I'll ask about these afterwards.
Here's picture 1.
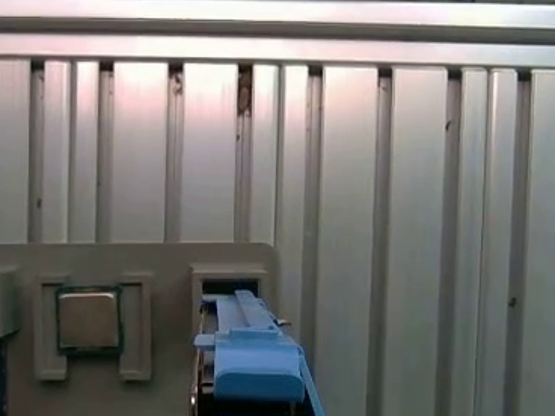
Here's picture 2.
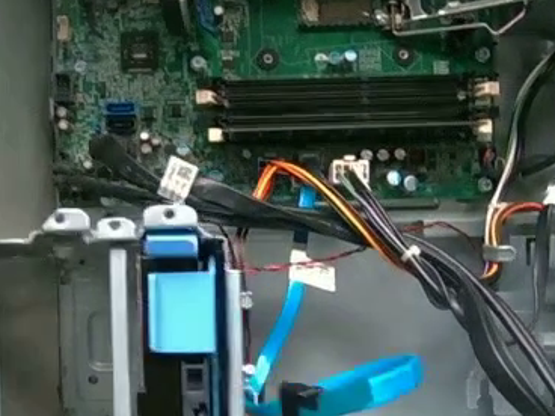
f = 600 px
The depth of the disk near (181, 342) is 190 mm.
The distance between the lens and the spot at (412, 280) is 359 mm.
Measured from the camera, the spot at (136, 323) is 197 mm away.
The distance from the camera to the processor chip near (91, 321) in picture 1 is 314 mm.
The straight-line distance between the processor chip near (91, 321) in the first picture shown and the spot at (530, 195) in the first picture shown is 260 mm.
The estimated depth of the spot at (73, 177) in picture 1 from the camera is 338 mm.
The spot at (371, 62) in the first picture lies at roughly 358 mm from the camera.
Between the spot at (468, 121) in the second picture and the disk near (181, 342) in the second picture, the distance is 201 mm.
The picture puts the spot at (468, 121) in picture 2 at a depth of 320 mm.
